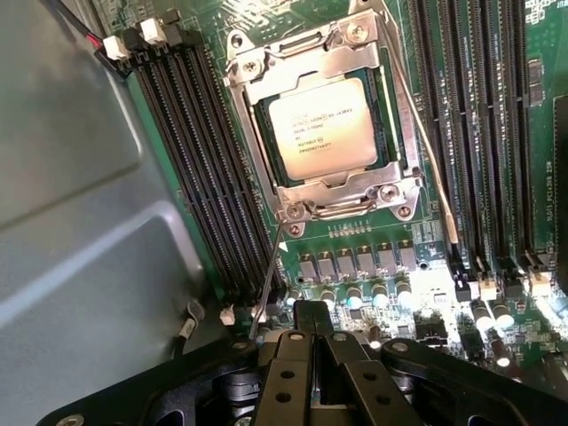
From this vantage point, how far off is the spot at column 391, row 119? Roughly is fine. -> I'd say 15 cm.
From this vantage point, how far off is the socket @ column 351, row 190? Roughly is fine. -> I'd say 16 cm.
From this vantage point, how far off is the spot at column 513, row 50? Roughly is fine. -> I'd say 13 cm.
